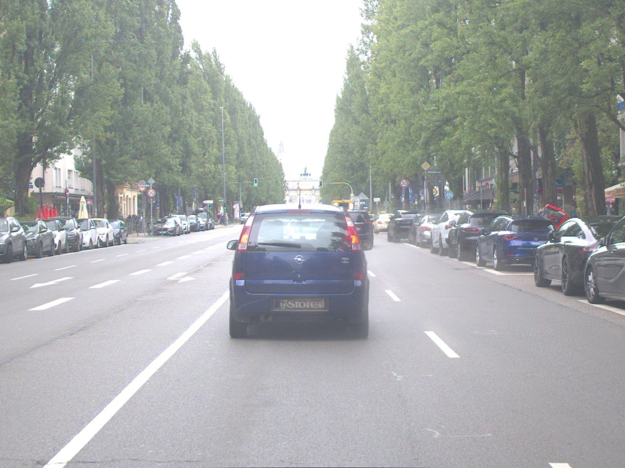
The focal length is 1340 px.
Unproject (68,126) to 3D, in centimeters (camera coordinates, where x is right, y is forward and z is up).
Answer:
(-1386, 7597, 605)

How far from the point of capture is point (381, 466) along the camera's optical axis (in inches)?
317

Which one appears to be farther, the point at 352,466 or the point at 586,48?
the point at 586,48

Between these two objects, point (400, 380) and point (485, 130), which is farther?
point (485, 130)

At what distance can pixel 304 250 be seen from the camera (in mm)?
15131

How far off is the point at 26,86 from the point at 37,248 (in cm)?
1326

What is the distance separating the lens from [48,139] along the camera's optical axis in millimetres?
77544

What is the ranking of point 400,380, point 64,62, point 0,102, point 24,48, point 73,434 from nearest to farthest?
point 73,434
point 400,380
point 0,102
point 24,48
point 64,62

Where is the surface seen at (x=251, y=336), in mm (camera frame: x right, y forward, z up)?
(-695, 15345, -1169)

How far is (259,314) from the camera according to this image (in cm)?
1510

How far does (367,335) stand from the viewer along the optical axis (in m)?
15.3

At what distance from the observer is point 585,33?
142 feet

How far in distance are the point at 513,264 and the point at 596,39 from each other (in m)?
7.44

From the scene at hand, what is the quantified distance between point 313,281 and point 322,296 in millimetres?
209

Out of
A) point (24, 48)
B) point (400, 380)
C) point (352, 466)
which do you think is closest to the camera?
point (352, 466)

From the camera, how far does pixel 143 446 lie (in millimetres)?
8723

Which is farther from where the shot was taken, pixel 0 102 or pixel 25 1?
pixel 25 1

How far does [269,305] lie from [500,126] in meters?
50.6

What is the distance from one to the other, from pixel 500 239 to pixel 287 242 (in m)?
21.4

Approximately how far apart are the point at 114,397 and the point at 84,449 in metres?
2.48

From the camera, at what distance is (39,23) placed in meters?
69.8

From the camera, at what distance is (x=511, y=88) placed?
55.7 metres

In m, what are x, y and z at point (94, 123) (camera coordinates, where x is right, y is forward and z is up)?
(-12.98, 79.82, 6.56)
